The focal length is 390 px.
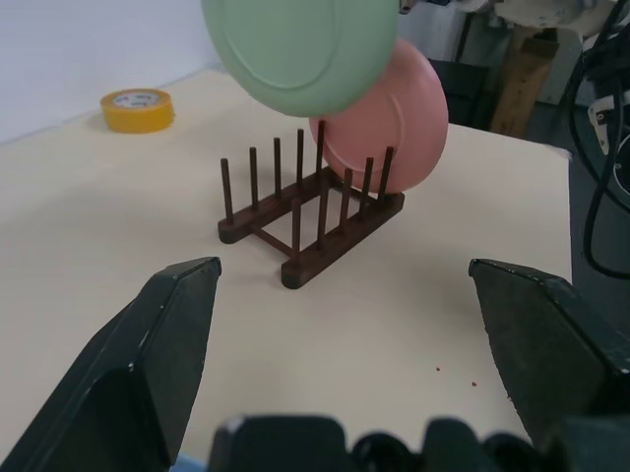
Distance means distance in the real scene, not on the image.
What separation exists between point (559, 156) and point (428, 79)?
1.288ft

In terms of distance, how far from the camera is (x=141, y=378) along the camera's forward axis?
2.36 inches

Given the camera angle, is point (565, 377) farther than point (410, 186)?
No

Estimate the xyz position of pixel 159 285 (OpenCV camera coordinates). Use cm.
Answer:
(-3.0, 0.9, 7.5)

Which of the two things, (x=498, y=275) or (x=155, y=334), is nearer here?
(x=155, y=334)

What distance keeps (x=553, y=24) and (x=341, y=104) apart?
17.5cm

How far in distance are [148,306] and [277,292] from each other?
0.28 meters

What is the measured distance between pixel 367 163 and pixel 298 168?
9.1cm

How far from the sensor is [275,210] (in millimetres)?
425

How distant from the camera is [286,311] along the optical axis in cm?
33.3

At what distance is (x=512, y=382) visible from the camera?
0.08 meters

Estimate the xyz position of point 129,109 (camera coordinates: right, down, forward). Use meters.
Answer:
(-0.276, -0.191, 0.572)

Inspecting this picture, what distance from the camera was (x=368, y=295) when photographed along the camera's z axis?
13.94 inches

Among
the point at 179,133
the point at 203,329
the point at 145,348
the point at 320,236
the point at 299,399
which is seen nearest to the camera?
the point at 145,348

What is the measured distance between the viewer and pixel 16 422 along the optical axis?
0.813 ft

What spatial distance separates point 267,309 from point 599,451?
297 millimetres

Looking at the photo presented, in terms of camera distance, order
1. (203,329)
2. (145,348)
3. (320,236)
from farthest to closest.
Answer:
(320,236), (203,329), (145,348)

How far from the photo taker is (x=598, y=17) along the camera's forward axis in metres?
0.29

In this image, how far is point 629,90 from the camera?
0.29m

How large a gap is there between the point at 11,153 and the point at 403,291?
533mm

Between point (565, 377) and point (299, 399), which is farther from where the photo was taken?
point (299, 399)

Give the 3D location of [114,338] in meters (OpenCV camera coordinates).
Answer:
(-0.033, 0.017, 0.063)

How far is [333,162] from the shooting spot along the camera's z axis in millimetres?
446
